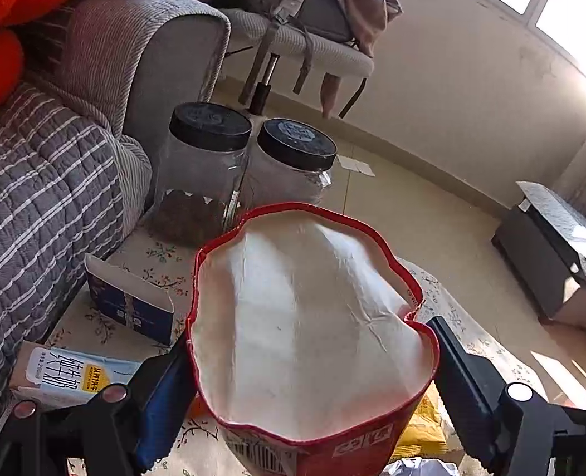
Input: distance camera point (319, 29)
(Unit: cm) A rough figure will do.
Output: Approx. 85 cm
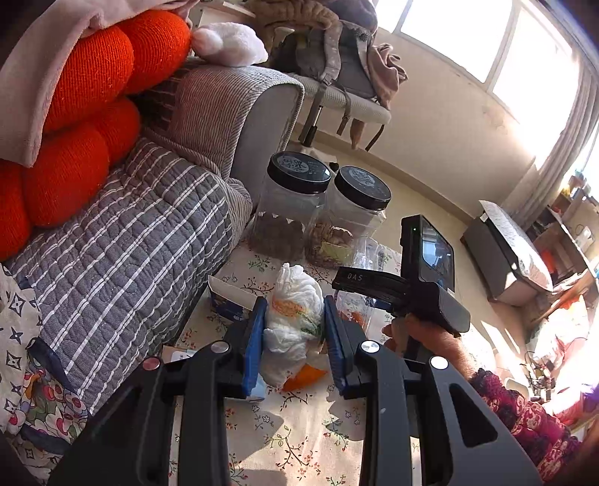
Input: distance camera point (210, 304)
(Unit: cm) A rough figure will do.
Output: Approx. 30 cm
